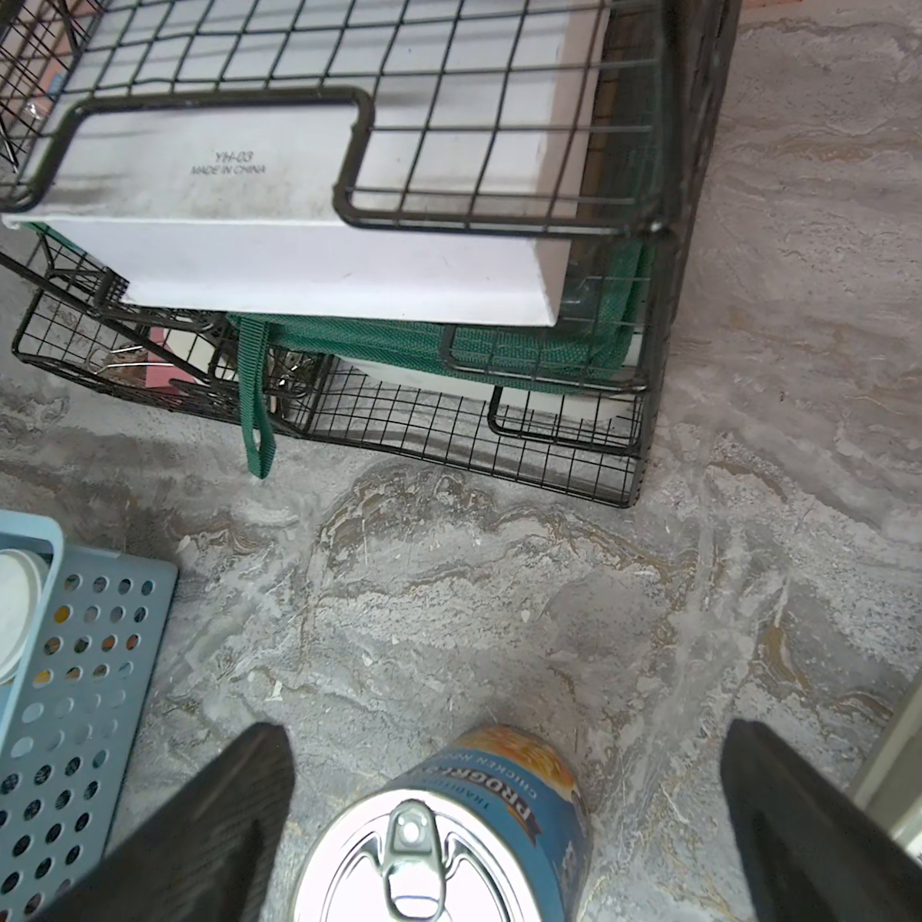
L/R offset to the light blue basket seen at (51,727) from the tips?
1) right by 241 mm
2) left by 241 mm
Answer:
2)
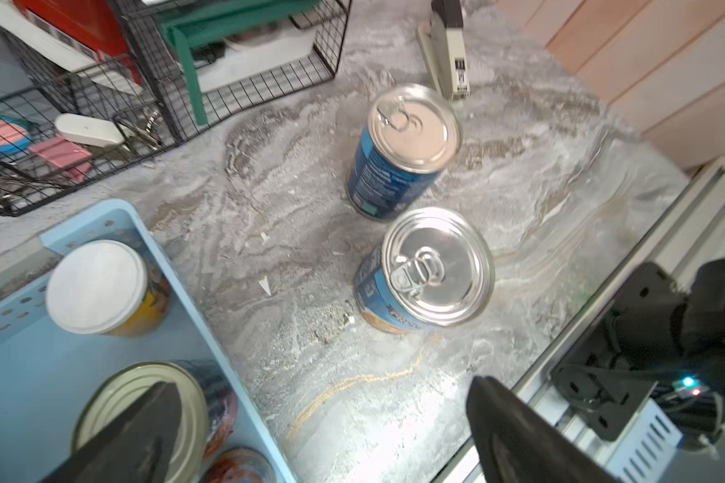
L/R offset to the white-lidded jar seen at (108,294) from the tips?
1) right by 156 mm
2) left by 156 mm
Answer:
2)
